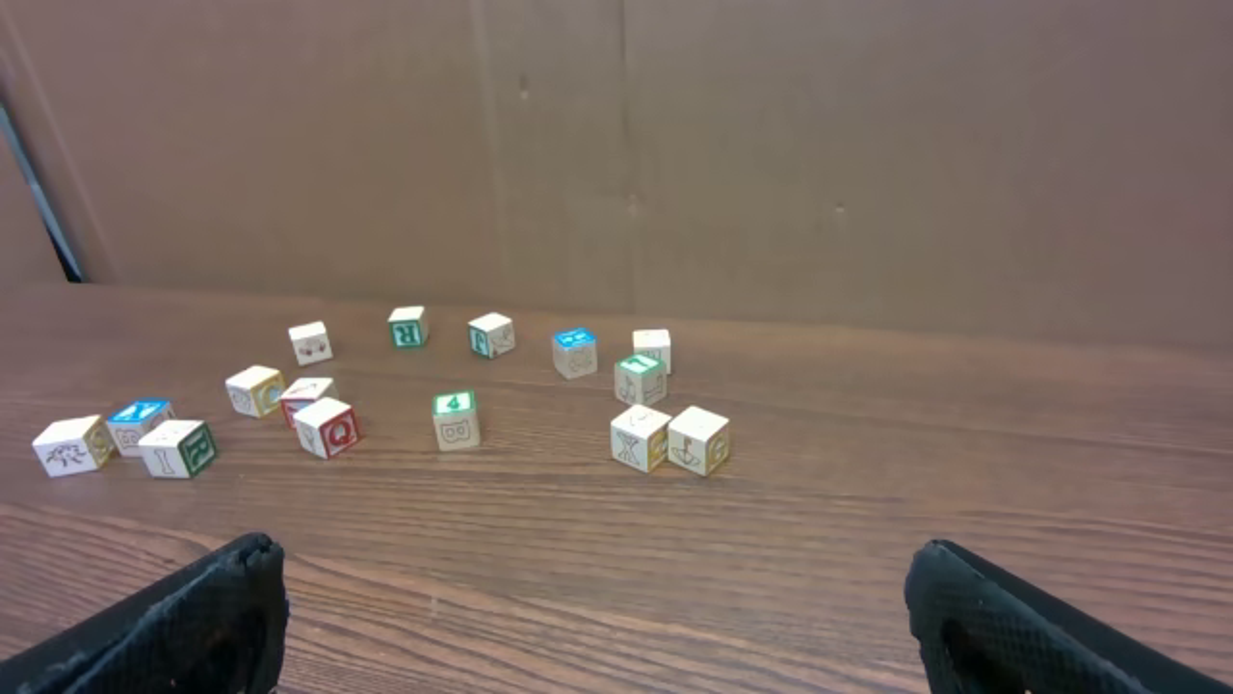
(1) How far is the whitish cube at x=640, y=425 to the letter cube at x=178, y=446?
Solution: 0.313 metres
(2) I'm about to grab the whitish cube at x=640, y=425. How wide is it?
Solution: 0.037 metres
